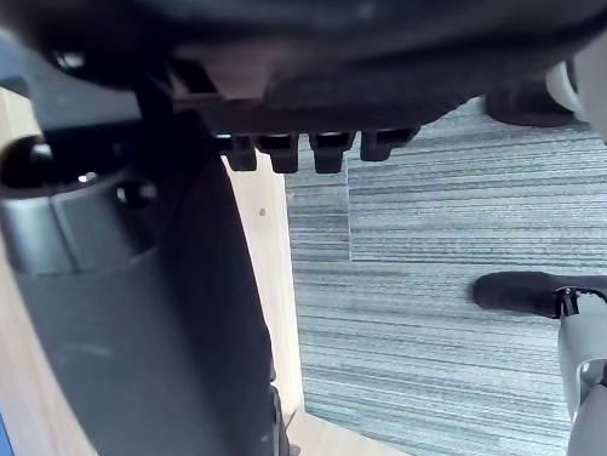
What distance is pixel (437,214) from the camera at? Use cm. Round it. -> Close to 60 centimetres.
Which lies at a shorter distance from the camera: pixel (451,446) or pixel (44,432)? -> Pixel (44,432) is the nearer one.
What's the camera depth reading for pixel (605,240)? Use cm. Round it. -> About 54 centimetres from the camera.
